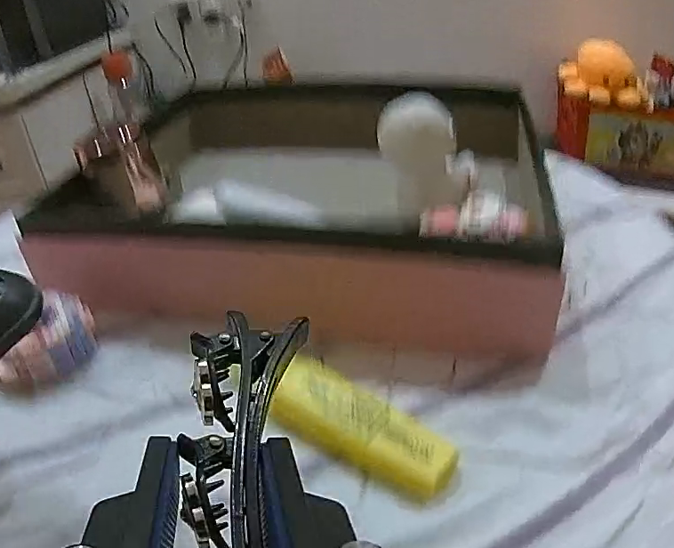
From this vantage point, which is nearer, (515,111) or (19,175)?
(515,111)

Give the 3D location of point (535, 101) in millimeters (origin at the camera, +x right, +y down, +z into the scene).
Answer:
(518, -432, 1284)

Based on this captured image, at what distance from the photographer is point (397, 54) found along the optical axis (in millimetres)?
1285

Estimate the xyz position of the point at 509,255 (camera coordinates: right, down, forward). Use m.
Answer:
(0.068, -0.008, 0.209)

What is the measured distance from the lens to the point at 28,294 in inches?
6.15

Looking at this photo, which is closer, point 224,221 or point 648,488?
point 648,488

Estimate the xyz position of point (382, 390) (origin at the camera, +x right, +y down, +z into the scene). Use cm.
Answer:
(1.9, 4.6, 22.0)

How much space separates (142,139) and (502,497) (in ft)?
0.91

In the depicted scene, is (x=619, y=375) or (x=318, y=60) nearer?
(x=619, y=375)

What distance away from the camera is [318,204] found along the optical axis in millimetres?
356

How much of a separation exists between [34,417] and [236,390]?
0.14m

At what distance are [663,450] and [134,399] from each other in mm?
222

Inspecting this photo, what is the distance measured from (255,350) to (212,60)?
1386 millimetres

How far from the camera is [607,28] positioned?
1.13 meters

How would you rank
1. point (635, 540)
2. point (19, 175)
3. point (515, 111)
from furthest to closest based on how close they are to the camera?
point (19, 175), point (515, 111), point (635, 540)

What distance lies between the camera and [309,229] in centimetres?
22.4

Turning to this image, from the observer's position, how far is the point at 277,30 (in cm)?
129.7

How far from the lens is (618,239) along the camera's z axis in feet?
1.00

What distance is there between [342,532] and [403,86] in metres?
0.38

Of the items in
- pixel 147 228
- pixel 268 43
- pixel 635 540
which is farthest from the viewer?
pixel 268 43

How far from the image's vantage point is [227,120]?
0.45 metres

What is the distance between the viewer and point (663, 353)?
0.22 metres

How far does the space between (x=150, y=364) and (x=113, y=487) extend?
0.07 m
